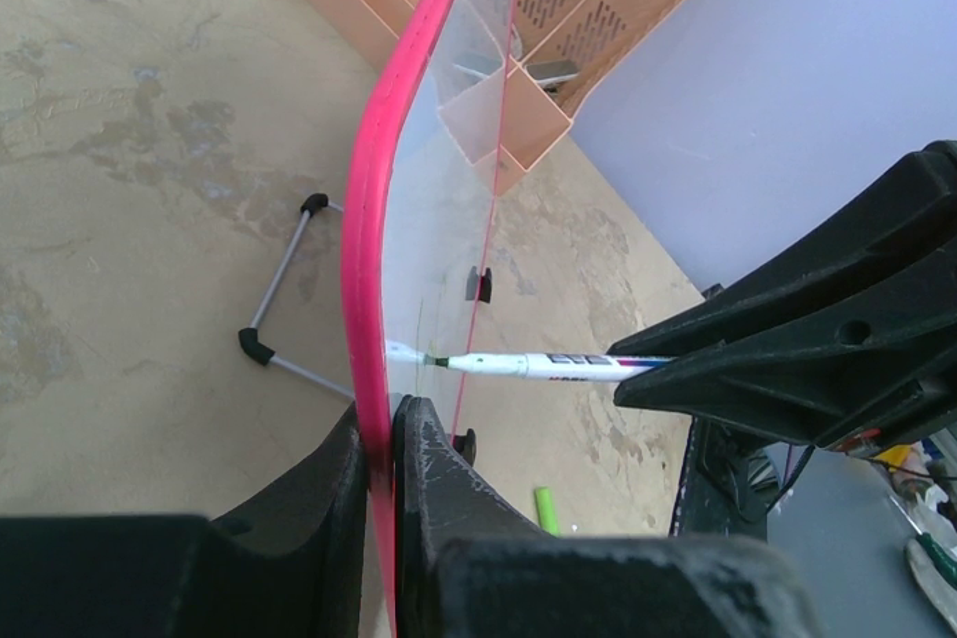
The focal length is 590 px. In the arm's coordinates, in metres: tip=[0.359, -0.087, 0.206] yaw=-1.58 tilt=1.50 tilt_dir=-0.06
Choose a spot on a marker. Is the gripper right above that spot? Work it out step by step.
Marker: at (569, 368)
Spot straight below the gripper: (173, 574)
Gap right in the image ≈ 0.086 m
Gap up in the image ≈ 0.050 m
Image right, in the arm's axes = (cos(yaw), sin(yaw)) = (cos(-1.58), sin(-1.58)) = (-0.009, -1.000)
Image up, in the arm's axes = (-sin(yaw), cos(yaw)) = (1.000, -0.009)
Move = gap right * image right + gap up * image up = 0.086 * (-0.009, -1.000) + 0.050 * (1.000, -0.009) = (0.049, -0.086) m
Goal = tip + move = (0.359, -0.087) + (0.049, -0.086) = (0.408, -0.173) m
Length of the move = sqrt(0.049^2 + (-0.086)^2) = 0.099 m
Lined up (within 0.02 m)? 0.099 >= 0.02, so no
